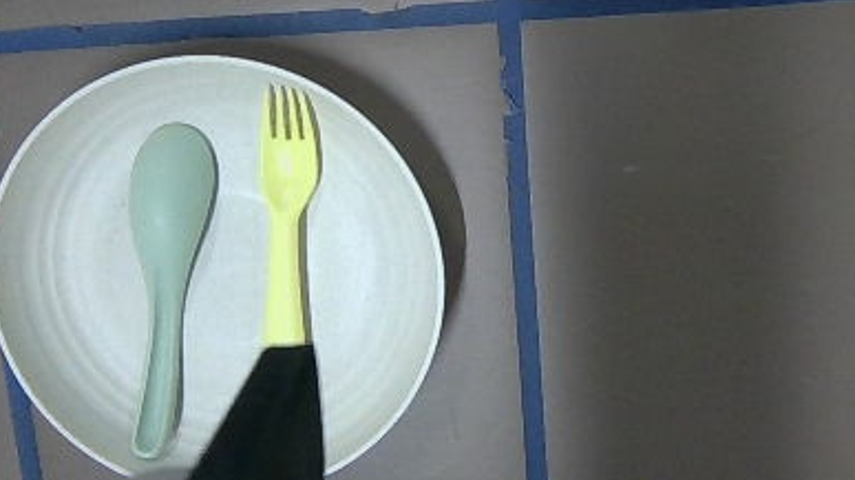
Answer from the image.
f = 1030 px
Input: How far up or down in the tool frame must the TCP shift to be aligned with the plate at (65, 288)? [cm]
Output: 9.9 centimeters down
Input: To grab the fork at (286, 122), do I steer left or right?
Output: Left
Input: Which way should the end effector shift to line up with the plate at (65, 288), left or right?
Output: Left
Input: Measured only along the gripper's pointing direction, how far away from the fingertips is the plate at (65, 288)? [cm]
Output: 28.7 centimeters
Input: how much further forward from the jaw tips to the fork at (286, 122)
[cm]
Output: 28.9 centimeters
